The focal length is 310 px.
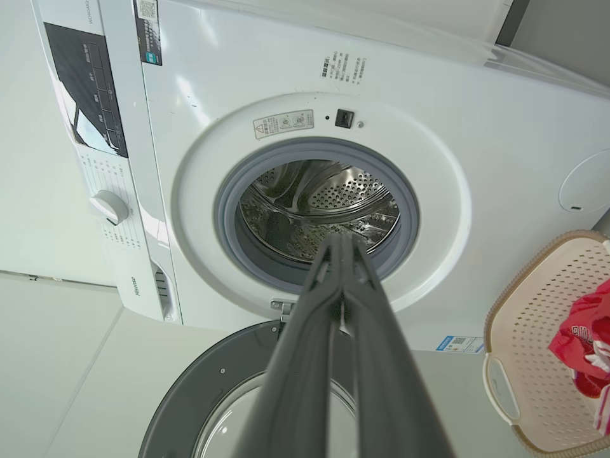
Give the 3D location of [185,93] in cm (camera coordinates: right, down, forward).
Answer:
(-14.2, -16.2, 38.9)

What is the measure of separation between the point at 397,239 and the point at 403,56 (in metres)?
0.321

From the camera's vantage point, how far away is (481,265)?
0.545m

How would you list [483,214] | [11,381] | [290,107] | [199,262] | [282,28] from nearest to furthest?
[282,28]
[290,107]
[483,214]
[199,262]
[11,381]

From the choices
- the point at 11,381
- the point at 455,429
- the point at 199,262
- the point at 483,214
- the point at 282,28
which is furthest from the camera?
the point at 11,381

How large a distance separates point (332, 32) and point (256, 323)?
561 mm

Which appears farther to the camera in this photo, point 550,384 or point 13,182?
point 13,182

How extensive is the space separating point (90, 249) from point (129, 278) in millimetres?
853

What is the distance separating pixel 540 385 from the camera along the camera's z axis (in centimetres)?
48.9

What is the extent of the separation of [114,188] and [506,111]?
0.559 metres

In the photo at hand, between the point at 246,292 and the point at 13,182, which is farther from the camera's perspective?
the point at 13,182

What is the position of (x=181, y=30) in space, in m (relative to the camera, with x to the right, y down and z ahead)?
(-0.132, -0.212, 0.344)

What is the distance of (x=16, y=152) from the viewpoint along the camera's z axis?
1.062 metres

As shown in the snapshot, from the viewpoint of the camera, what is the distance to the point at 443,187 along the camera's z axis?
46.4 cm

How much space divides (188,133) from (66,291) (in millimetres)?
1316

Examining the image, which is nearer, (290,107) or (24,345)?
(290,107)

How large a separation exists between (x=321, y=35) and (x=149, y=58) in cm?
19.5

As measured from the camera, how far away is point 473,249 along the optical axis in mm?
519

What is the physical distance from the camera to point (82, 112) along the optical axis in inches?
16.76

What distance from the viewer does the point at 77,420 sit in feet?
3.269

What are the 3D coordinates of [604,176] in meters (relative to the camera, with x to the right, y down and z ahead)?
(0.445, -0.078, 0.417)

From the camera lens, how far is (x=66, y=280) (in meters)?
1.425

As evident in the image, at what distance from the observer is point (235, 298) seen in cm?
65.6
